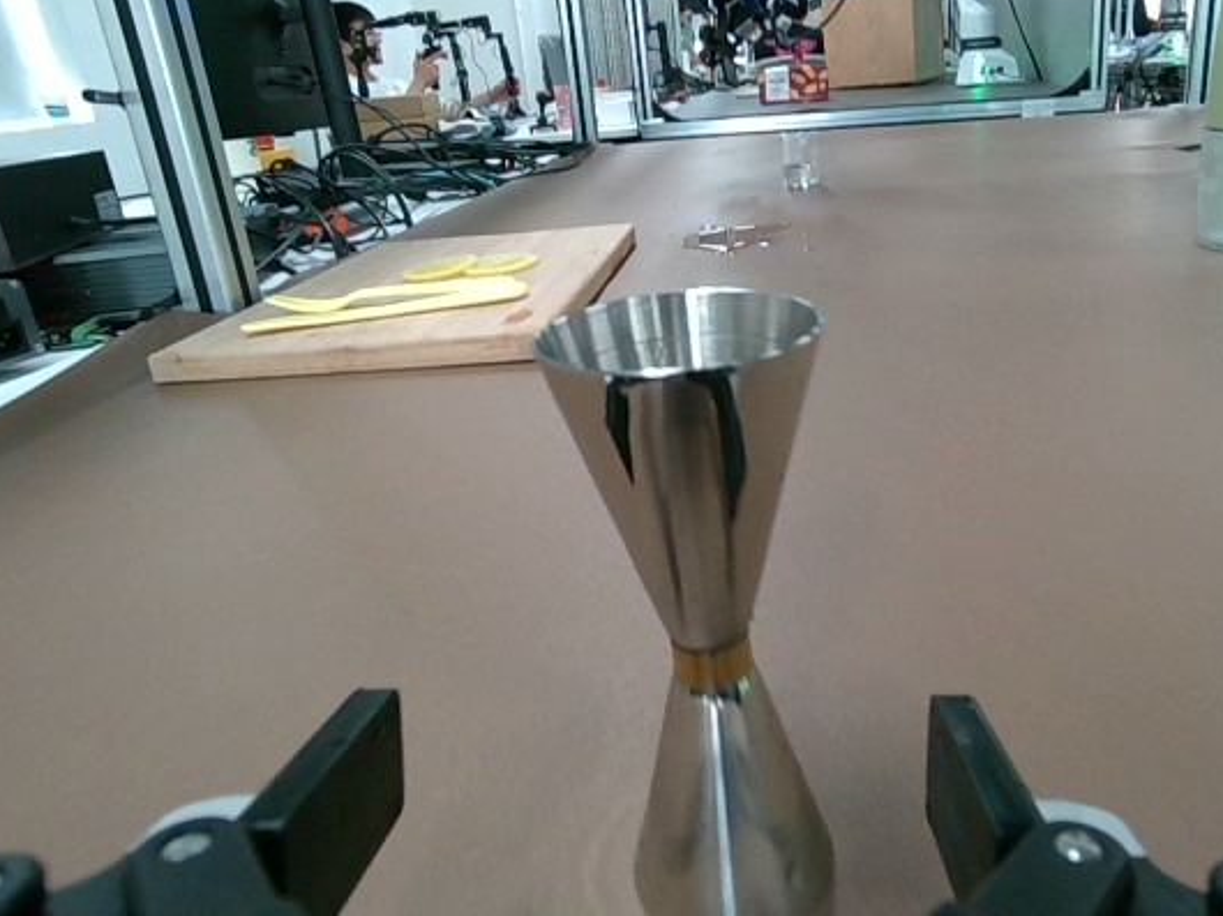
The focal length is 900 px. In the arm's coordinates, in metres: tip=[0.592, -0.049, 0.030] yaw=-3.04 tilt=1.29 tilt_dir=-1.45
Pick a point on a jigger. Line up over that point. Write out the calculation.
Jigger: pixel (679, 386)
Spot straight below the gripper: (670, 710)
Offset right in the image ≈ 0.011 m
Offset up in the image ≈ -0.016 m (measured in the arm's xy plane; from this camera angle, the point appears above the landing spot)
Image right, in the arm's axes = (cos(yaw), sin(yaw)) = (cos(-3.04), sin(-3.04)) = (-0.995, -0.101)
Image up, in the arm's axes = (-sin(yaw), cos(yaw)) = (0.101, -0.995)
Move = offset right * image right + offset up * image up = 0.011 * (-0.995, -0.101) + (-0.016) * (0.101, -0.995) = (-0.013, 0.015) m
Goal = tip + move = (0.592, -0.049) + (-0.013, 0.015) = (0.579, -0.034) m
Length of the move = sqrt((-0.013)^2 + 0.015^2) = 0.01985 m
Lined up before the move (within 0.02 m)? 0.01985 < 0.02, so yes
